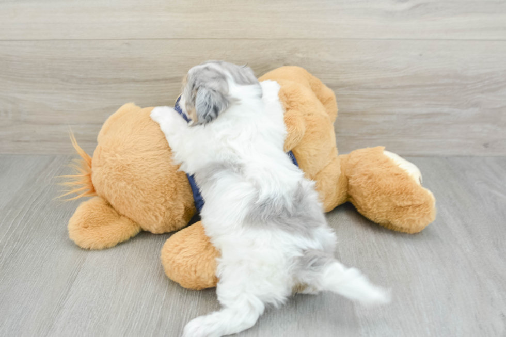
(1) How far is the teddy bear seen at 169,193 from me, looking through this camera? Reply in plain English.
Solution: Judging by eye, the teddy bear seen at 169,193 is 54.9 cm from the camera.
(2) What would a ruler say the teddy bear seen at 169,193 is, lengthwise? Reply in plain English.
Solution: Measured end to end, the teddy bear seen at 169,193 is approximately 44.0 cm.
